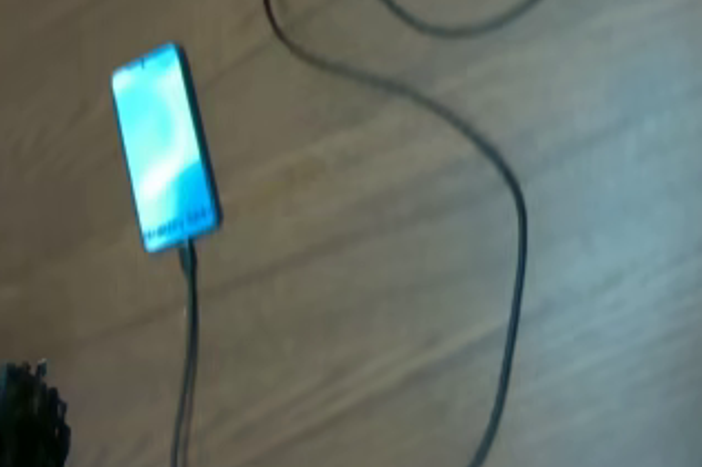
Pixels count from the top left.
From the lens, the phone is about 59 centimetres away.
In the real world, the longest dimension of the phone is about 16 centimetres.
